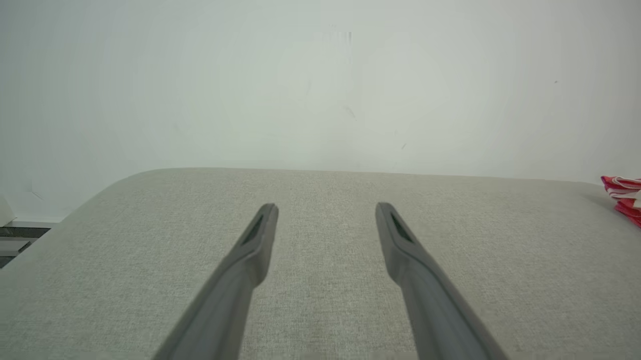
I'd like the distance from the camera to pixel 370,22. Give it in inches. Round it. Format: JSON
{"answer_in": 20}
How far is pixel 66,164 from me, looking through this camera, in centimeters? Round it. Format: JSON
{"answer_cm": 68}
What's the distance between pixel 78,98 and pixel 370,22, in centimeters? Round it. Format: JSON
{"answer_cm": 72}
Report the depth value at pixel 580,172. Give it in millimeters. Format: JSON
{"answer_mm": 624}
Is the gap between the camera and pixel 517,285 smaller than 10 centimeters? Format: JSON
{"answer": false}
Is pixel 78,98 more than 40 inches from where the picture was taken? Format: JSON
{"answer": false}
